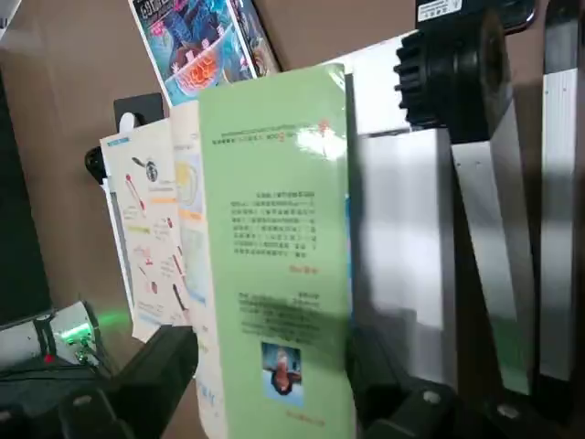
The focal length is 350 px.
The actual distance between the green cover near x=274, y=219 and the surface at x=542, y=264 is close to 16 centimeters.
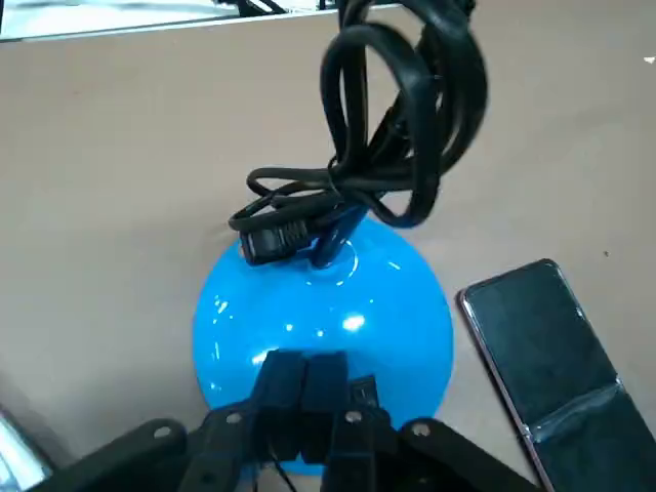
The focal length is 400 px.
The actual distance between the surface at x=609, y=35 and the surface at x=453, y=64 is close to 40 centimeters.
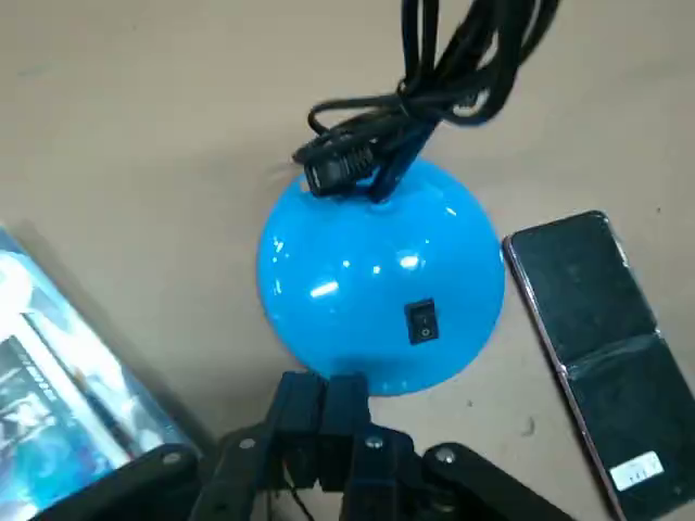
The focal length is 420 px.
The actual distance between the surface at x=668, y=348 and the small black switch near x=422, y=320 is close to 16 centimeters.
